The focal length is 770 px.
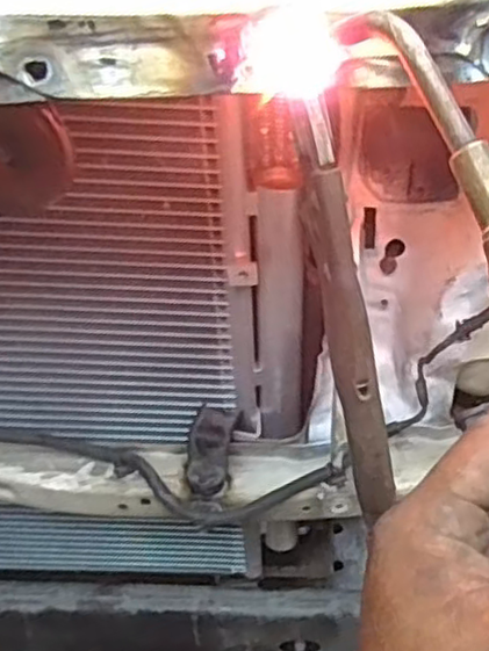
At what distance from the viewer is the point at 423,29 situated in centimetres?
33.7

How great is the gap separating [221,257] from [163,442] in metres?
0.17

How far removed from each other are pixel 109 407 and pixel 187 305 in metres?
0.12

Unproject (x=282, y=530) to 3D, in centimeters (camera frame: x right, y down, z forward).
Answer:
(3.7, 20.2, 73.9)

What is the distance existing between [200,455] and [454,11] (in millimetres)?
372

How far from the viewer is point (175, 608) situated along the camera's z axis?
2.038 feet

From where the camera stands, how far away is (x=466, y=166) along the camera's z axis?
263 mm

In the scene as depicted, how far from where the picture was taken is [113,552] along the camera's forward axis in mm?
772

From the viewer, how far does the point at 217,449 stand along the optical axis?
0.60 metres

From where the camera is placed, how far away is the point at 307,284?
1.902 feet

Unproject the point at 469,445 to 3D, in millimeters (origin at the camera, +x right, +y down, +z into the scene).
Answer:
(76, 40, 251)

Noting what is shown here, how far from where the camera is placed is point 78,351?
0.62 meters

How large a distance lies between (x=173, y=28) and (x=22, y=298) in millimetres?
319

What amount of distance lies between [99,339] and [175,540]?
0.25 meters

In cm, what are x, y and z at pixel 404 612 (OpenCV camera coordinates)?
(4.7, 8.5, 21.5)

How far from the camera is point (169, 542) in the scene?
0.77 m

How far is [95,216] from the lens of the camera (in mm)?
552
